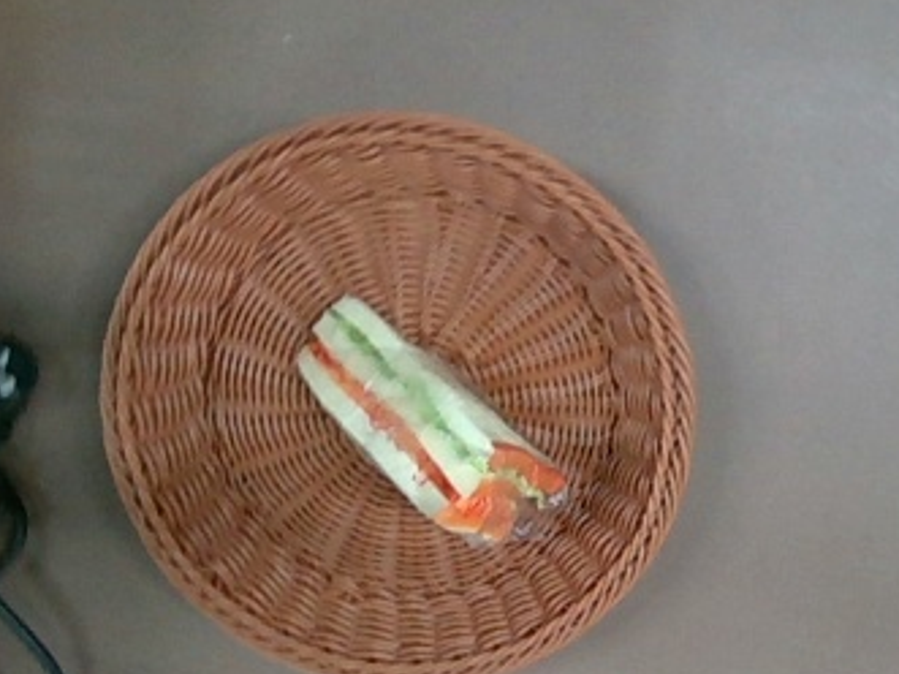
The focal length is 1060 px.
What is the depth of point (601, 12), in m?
0.538
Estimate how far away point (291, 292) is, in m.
0.550
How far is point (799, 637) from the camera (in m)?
0.616
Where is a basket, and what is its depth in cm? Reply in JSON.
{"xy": [232, 544], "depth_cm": 55.8}
